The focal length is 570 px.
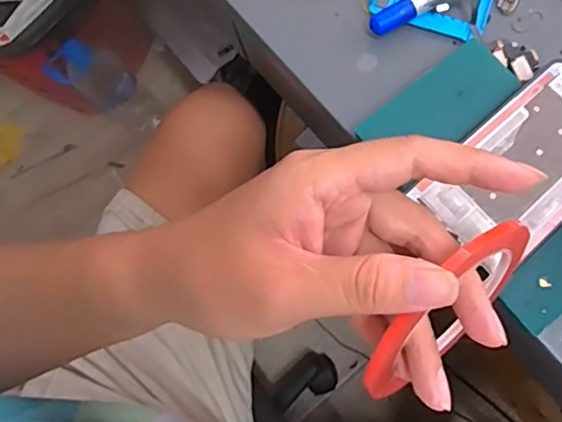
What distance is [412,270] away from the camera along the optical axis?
22.3cm

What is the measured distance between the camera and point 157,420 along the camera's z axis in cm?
45.4

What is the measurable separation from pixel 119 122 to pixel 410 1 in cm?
92.3

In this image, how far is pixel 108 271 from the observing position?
0.923ft

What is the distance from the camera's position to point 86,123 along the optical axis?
120.6cm

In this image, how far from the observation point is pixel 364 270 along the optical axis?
224 millimetres

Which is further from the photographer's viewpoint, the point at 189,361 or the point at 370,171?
the point at 189,361

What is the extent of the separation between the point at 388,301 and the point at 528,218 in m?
0.152

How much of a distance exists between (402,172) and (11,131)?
1.163 m

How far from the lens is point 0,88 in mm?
1260

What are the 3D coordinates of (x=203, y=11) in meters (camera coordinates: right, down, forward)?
(-0.140, -0.369, 1.030)

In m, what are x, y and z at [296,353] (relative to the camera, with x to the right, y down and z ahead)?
(0.034, 0.252, 1.067)

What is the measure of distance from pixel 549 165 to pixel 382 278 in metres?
0.177

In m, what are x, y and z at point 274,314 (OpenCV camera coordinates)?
(-0.001, 0.039, 0.231)

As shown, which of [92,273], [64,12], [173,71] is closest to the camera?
[92,273]

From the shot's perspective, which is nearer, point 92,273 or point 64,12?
point 92,273

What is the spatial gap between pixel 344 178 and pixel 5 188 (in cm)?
114.4

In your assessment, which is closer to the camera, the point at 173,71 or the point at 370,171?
the point at 370,171

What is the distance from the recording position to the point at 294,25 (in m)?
0.397

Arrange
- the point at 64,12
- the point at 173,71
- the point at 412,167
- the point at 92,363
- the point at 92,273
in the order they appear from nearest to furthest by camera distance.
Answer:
the point at 412,167, the point at 92,273, the point at 92,363, the point at 64,12, the point at 173,71

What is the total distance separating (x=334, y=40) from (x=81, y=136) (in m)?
0.928

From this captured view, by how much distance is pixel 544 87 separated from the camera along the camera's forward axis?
0.342 m

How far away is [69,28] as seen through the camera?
906 mm
